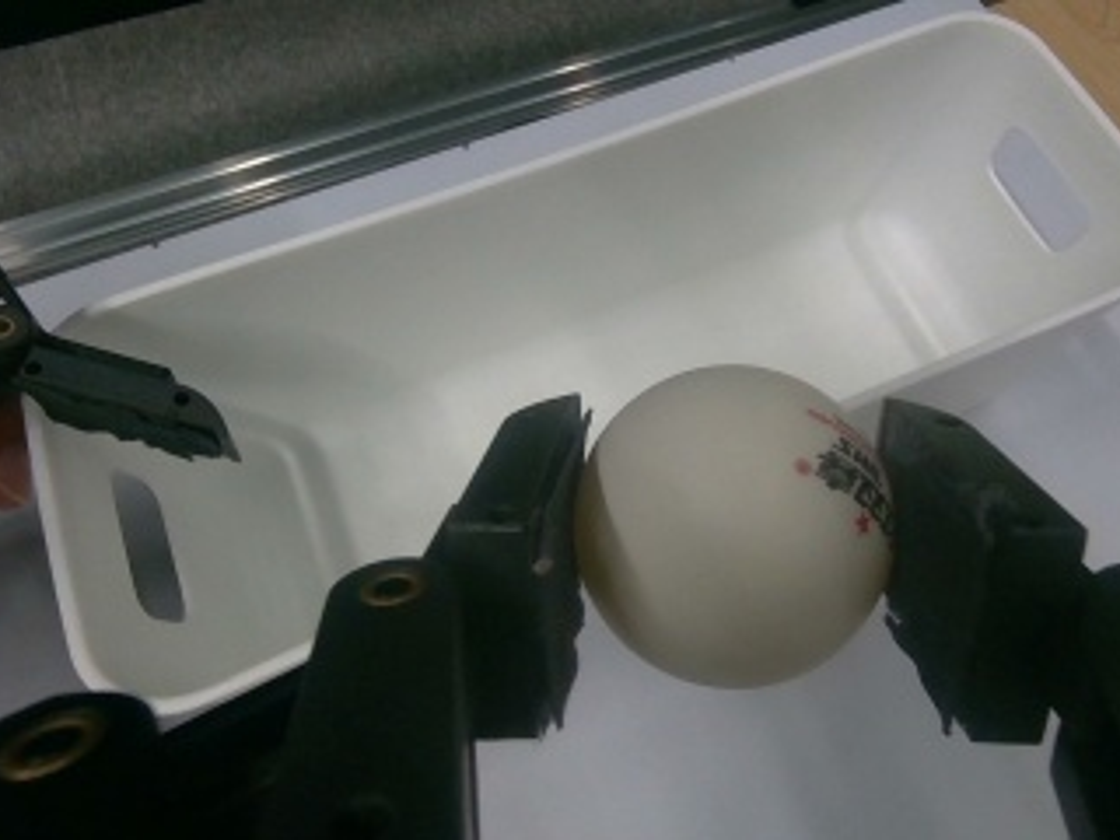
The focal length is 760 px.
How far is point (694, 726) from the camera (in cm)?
23.6
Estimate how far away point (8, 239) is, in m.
1.05
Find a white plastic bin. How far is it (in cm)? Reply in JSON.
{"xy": [862, 218], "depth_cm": 29.9}
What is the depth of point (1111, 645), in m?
0.06
